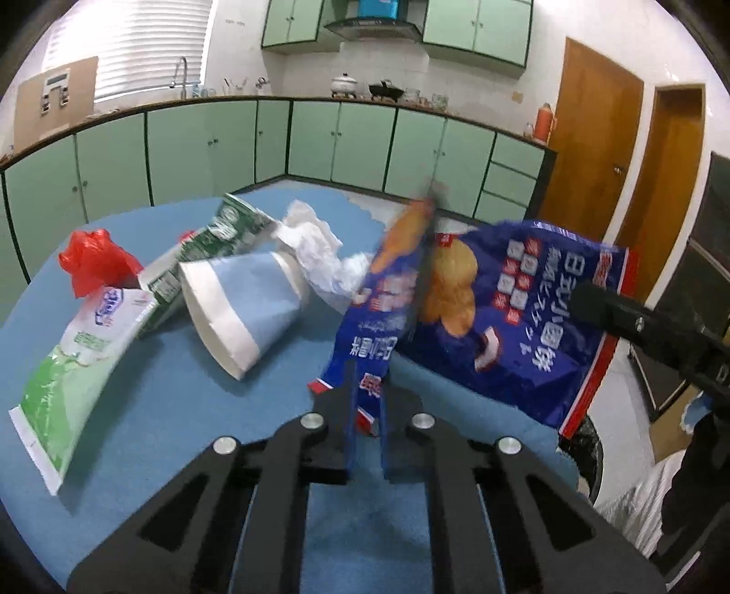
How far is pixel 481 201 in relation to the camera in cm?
186.8

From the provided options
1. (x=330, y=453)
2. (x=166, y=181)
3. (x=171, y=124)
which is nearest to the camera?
(x=330, y=453)

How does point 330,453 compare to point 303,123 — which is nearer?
point 330,453

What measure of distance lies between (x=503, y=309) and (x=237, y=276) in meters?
0.15

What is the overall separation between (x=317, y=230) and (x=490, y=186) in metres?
1.98

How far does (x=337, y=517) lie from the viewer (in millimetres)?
106

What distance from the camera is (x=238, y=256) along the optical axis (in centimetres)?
17.2

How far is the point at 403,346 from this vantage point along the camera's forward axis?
0.510 feet

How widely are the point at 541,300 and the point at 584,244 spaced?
0.04m

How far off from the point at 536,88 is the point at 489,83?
43.5cm

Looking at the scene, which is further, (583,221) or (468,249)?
(583,221)

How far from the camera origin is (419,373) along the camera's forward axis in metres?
0.19

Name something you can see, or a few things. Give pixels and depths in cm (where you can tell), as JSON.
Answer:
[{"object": "paper cup", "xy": [242, 302], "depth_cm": 16.0}, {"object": "red plastic bag", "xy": [96, 261]}, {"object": "blue table mat", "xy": [183, 411], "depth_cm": 13.2}, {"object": "green carton", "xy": [219, 233], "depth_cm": 17.2}, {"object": "blue snack bag", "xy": [502, 311], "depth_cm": 12.6}, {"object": "white-green pouch", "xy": [78, 366]}]

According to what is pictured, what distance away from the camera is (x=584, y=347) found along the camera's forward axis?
0.331ft

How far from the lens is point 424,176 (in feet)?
6.31

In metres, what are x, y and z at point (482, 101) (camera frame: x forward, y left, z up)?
(1.844, -0.992, 1.714)

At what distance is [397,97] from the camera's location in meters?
1.84

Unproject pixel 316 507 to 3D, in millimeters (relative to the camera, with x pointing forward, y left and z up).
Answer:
(108, 25, -101)
